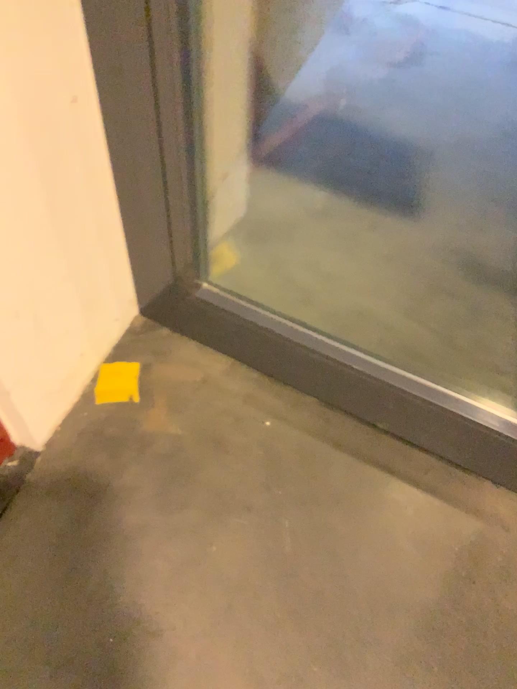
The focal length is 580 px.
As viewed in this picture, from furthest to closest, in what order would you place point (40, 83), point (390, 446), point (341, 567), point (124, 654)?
point (390, 446) > point (341, 567) > point (124, 654) > point (40, 83)

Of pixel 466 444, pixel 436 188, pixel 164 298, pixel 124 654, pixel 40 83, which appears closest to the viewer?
pixel 40 83

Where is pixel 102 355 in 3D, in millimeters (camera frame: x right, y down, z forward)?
(-407, 47, 1524)

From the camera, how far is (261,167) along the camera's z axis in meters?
2.11

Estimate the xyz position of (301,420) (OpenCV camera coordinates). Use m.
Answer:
(0.11, 0.21, 1.47)

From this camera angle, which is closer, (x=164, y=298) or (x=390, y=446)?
(x=390, y=446)

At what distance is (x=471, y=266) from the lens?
1.85 meters

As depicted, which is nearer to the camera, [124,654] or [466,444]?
[124,654]

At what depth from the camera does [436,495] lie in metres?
1.36

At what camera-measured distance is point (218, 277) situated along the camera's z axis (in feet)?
5.80

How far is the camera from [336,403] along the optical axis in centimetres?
147

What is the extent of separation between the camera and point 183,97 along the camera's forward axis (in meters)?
1.05

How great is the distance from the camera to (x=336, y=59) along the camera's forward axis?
2.58 m

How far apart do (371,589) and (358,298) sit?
0.84 m

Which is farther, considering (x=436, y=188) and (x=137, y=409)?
(x=436, y=188)

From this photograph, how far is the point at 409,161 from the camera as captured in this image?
2.18m

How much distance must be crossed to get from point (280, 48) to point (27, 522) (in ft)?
6.41

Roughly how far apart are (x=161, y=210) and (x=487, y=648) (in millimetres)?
1141

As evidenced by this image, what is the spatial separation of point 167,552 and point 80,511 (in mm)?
218

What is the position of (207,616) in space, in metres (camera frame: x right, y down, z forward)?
(-0.10, 0.56, 1.17)

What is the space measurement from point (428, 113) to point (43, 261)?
1.85m

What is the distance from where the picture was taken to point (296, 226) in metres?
1.93

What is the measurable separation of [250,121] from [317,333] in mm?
835
